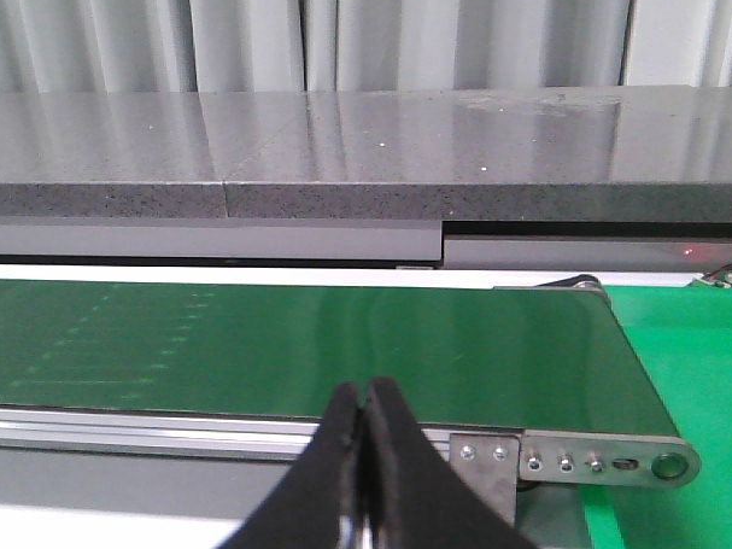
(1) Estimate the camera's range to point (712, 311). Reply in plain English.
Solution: It's 49.7 centimetres away.
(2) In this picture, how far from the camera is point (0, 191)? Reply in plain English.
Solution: It's 62.5 centimetres away.
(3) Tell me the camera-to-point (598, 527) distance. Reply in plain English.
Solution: It's 29.0 centimetres away.
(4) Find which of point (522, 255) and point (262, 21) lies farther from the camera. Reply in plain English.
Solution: Point (262, 21).
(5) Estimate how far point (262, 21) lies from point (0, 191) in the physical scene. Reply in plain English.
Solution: 71.2 centimetres or so.
